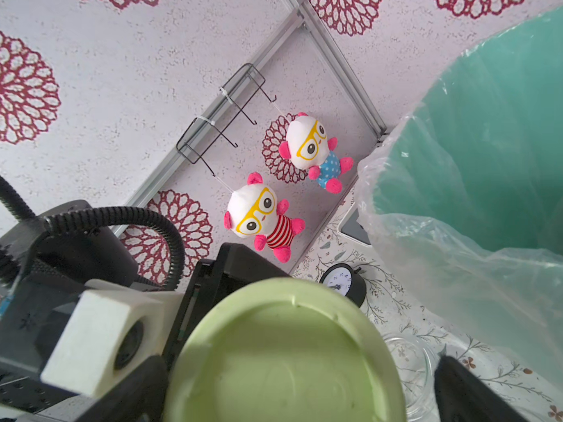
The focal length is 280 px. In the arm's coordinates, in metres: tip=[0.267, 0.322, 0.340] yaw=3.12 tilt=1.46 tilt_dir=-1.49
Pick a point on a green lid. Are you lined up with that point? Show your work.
Green lid: at (285, 380)
Where the gripper would land if lowered straight down: (303, 373)
Offset right in the picture ≈ -0.002 m
Offset up in the picture ≈ -0.004 m
Picture right, in the arm's axes = (cos(yaw), sin(yaw)) = (cos(3.12), sin(3.12)) = (-1.000, 0.022)
Picture up, in the arm's axes = (-sin(yaw), cos(yaw)) = (-0.022, -1.000)
Move = offset right × picture right + offset up × picture up = -0.002 × (-1.000, 0.022) + (-0.004) × (-0.022, -1.000) = (0.002, 0.004) m
New position = tip + move = (0.267, 0.322) + (0.002, 0.004) = (0.269, 0.326) m
Distance to move = √(0.002² + 0.004²) = 0.004 m
Lined up (within 0.02 m)? 0.004 < 0.02, so yes
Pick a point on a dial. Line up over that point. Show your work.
Dial: at (340, 273)
Where the gripper would land if lowered straight down: (303, 373)
Offset right in the picture ≈ -0.141 m (as if seen from straight overhead; perspective puts the point's pixel right of the landing spot)
Offset up in the picture ≈ 0.330 m
Picture right, in the arm's axes = (cos(yaw), sin(yaw)) = (cos(3.12), sin(3.12)) = (-1.000, 0.022)
Picture up, in the arm's axes = (-sin(yaw), cos(yaw)) = (-0.022, -1.000)
Move = offset right × picture right + offset up × picture up = -0.141 × (-1.000, 0.022) + 0.330 × (-0.022, -1.000) = (0.134, -0.333) m
New position = tip + move = (0.267, 0.322) + (0.134, -0.333) = (0.401, -0.011) m
Distance to move = √(0.134² + (-0.333)²) = 0.359 m
Lined up before moving (within 0.02 m)? 0.359 ≥ 0.02, so no
